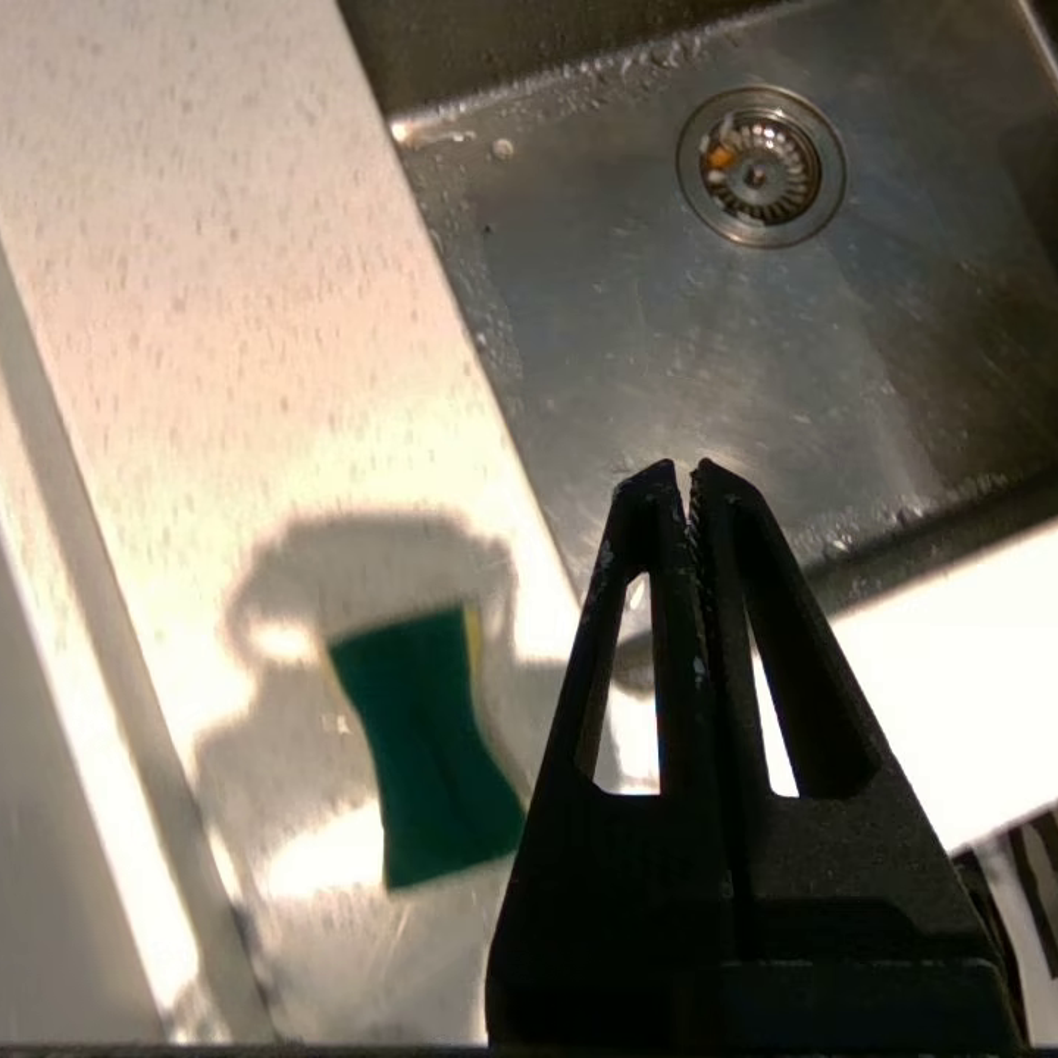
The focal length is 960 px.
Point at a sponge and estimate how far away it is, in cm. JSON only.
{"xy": [401, 663], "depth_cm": 33.9}
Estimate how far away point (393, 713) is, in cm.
33.5
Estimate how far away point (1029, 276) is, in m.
0.667
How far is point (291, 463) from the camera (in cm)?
35.8
